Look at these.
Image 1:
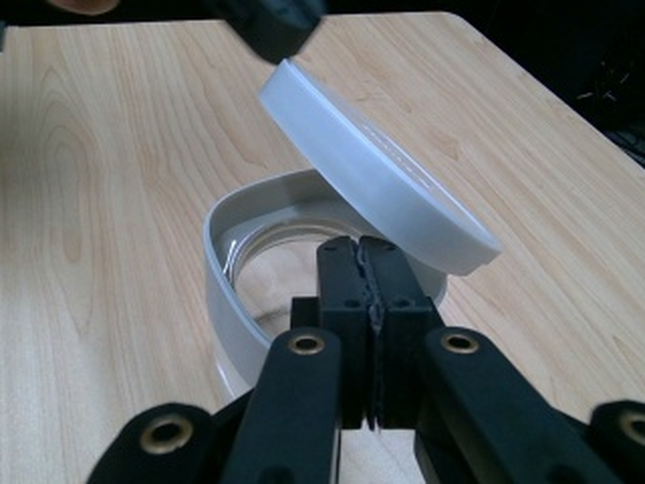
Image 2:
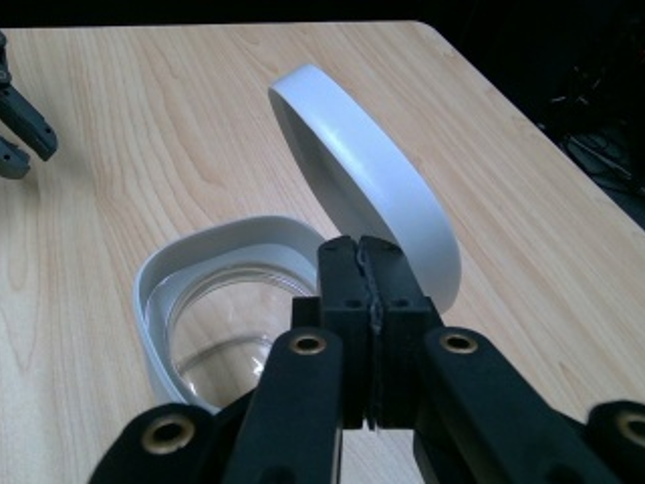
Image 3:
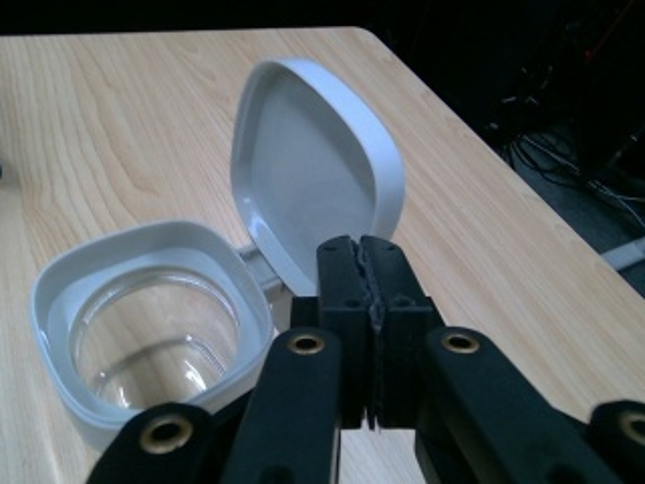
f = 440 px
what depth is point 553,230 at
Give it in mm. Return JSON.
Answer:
{"value_mm": 408}
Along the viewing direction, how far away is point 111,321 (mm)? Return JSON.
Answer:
{"value_mm": 251}
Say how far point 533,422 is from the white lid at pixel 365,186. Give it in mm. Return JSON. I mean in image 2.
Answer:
{"value_mm": 56}
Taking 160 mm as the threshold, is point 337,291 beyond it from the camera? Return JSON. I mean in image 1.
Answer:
{"value": false}
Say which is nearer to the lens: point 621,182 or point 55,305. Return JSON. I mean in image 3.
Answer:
{"value": "point 55,305"}
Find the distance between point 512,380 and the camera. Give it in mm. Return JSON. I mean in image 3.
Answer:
{"value_mm": 61}
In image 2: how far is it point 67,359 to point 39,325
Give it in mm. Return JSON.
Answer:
{"value_mm": 26}
